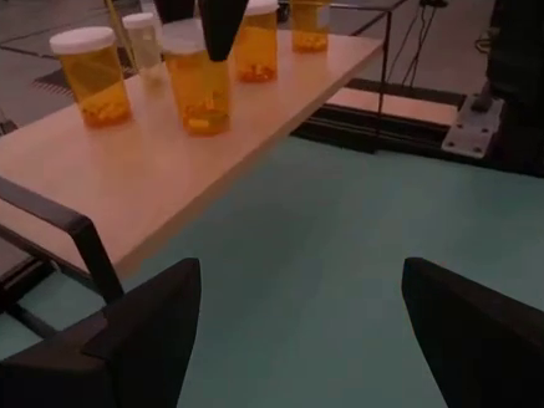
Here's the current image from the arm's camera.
[INFO] depth margin pixel (67, 20) over pixel (230, 209): 163.7 in
[INFO] more distant of pixel (303, 177) / pixel (446, 56): pixel (446, 56)
[INFO] nearer to lens (pixel (285, 348) / pixel (244, 209)): pixel (285, 348)
[INFO] pixel (354, 118) depth from viewpoint: 23.2 in
[INFO] real distance pixel (244, 209) to pixel (285, 348): 7.4 in
[INFO] pixel (354, 118) to pixel (303, 177) straight line: 5.7 in
